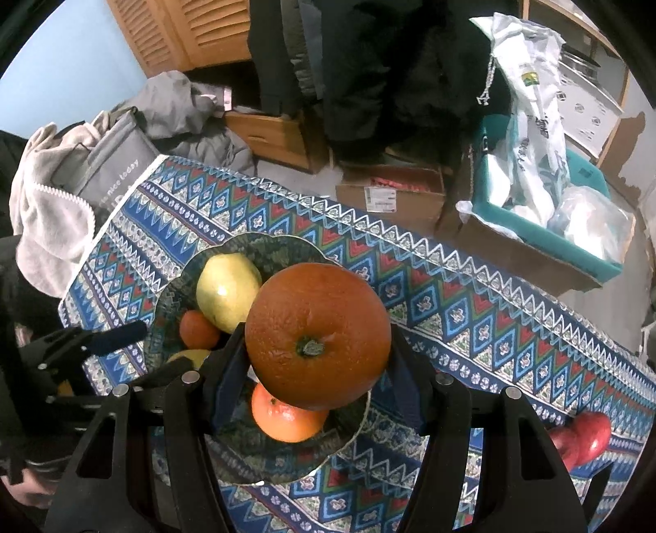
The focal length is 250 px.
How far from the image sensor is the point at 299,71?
0.38 m

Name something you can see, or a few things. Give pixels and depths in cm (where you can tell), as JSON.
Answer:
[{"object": "grey bag", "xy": [110, 163], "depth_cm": 36.6}, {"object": "dark glass scalloped bowl", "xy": [270, 242]}]

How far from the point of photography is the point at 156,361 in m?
0.22

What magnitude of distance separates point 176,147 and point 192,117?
114 millimetres

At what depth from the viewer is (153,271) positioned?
322 mm

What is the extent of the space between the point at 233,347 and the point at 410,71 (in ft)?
1.63

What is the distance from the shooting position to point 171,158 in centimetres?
39.9

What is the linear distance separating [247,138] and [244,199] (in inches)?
23.94

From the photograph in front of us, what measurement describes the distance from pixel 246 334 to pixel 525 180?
1.458ft

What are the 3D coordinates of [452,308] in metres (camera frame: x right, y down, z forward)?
(0.125, 0.040, 0.208)

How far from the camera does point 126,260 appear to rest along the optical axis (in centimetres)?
33.5

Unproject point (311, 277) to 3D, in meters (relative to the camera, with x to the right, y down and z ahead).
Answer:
(-0.002, 0.004, 0.092)

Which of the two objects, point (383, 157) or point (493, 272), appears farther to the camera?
point (383, 157)

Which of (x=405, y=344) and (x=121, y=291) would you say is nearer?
(x=405, y=344)

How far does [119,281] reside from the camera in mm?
319

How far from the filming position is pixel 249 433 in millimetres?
211

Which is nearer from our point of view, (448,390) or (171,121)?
(448,390)

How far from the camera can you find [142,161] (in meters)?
0.43
